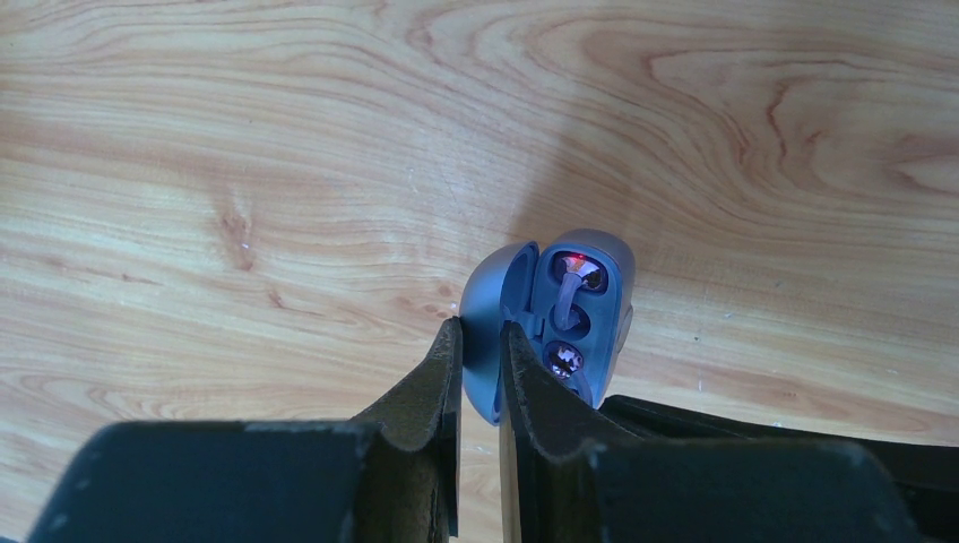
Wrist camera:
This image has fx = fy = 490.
<question>By how much, and which way, is the grey-blue oval plastic charging case @ (510, 291) off to the side of the gripper?</question>
<answer>Right by 0.8 centimetres</answer>
